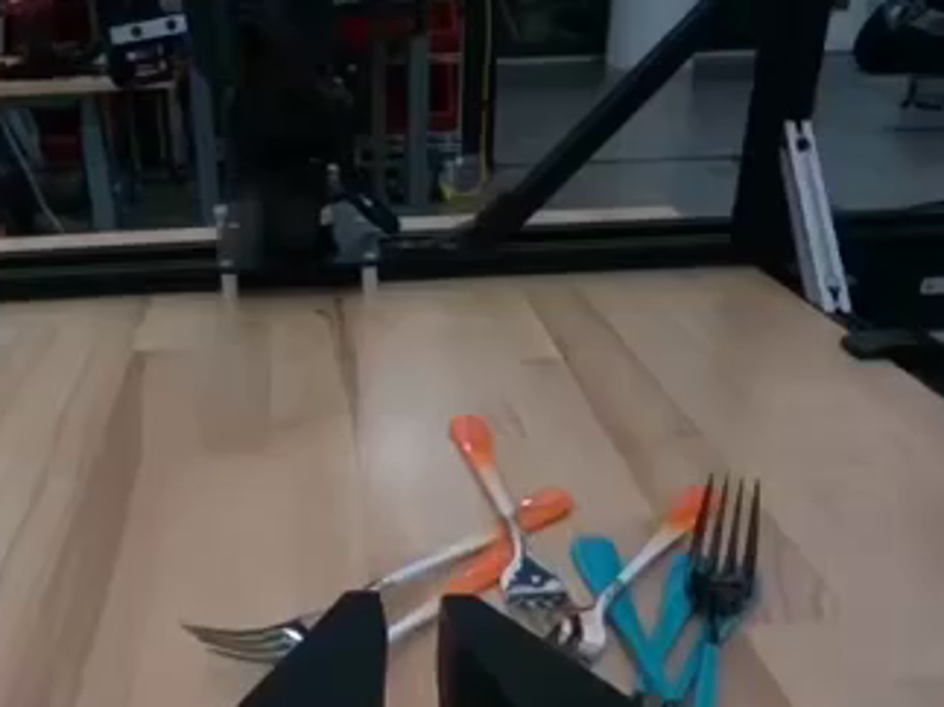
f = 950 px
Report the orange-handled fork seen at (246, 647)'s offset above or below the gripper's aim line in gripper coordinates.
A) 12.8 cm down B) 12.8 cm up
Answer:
A
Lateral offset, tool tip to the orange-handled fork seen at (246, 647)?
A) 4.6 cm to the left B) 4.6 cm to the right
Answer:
A
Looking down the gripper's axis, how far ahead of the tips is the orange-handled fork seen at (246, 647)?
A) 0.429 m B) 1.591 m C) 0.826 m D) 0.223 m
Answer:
D
